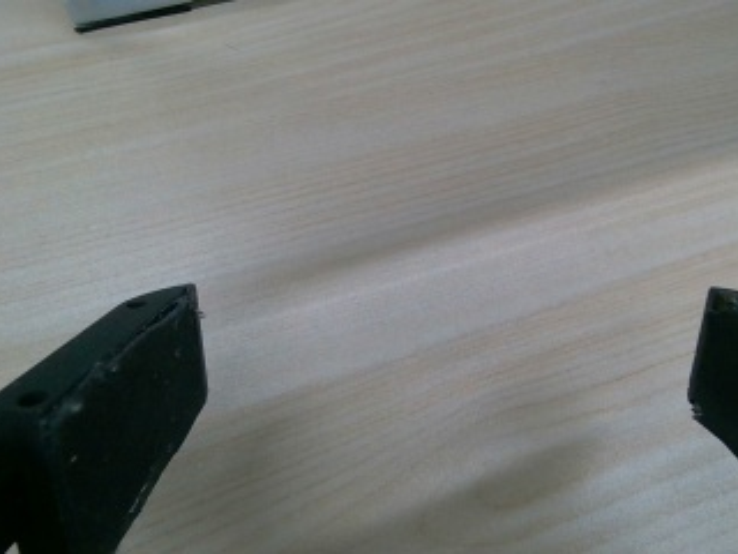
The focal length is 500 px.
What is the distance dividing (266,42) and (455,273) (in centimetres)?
9.8

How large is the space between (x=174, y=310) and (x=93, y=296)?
0.057 meters

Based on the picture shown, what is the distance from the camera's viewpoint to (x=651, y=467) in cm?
11.1

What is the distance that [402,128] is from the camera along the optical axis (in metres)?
0.150

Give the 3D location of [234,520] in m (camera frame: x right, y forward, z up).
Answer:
(-0.028, 0.106, -0.051)

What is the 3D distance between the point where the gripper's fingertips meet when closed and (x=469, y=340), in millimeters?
16

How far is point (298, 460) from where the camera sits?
112mm

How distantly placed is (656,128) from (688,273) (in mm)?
51

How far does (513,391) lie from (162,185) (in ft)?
0.350

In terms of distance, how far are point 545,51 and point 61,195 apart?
0.153 metres

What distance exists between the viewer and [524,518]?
107 millimetres

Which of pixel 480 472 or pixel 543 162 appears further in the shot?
pixel 543 162

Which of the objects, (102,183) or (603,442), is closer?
(603,442)

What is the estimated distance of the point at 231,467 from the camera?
11.1 centimetres

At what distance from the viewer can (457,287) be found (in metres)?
0.129

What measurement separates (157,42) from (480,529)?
0.166 metres

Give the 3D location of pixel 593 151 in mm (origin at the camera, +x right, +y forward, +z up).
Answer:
(69, 148, 38)

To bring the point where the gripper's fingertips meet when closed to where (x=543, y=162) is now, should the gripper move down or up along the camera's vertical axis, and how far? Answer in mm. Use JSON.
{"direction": "up", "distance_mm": 42}

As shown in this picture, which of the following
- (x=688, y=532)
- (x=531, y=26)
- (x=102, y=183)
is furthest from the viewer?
(x=531, y=26)

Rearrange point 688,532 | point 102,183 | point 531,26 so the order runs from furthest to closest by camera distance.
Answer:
point 531,26
point 102,183
point 688,532

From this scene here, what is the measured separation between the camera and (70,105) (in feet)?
0.493

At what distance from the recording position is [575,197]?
0.462ft

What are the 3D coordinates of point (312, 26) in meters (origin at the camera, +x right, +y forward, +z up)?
(-0.018, 0.165, 0.082)

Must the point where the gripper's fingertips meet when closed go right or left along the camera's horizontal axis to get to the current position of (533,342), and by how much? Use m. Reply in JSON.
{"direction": "right", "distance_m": 0.024}

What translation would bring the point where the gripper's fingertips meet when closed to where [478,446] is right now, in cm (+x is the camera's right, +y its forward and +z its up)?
(0.8, 0.0, -3.1)

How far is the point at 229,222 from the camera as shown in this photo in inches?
5.33
